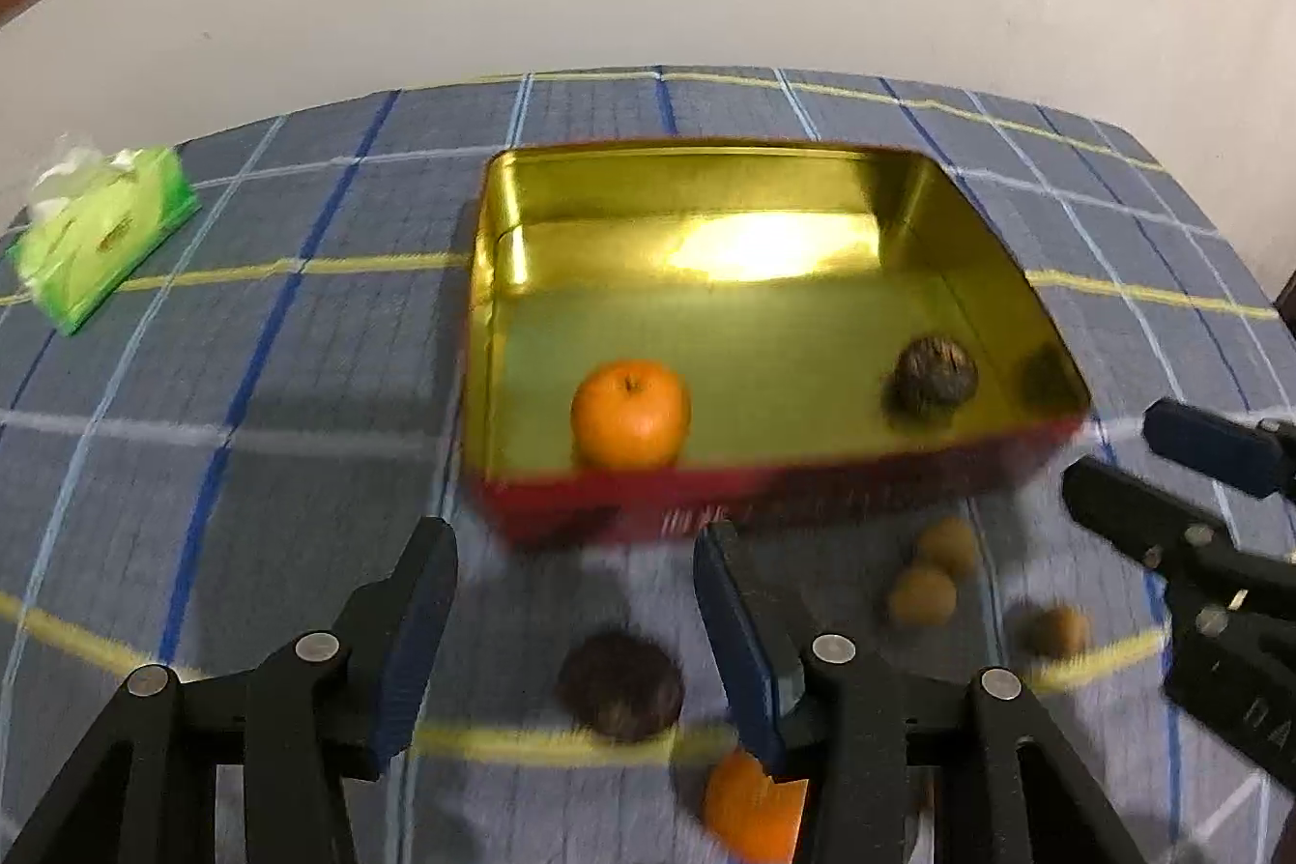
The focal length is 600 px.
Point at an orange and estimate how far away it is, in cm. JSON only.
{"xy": [630, 414], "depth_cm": 19.5}
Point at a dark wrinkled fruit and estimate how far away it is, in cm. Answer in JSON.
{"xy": [933, 378], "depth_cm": 21.1}
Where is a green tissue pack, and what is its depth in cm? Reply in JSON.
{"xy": [101, 228], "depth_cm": 28.3}
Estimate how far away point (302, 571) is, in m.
0.198
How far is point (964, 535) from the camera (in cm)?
17.0
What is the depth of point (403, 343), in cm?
26.4
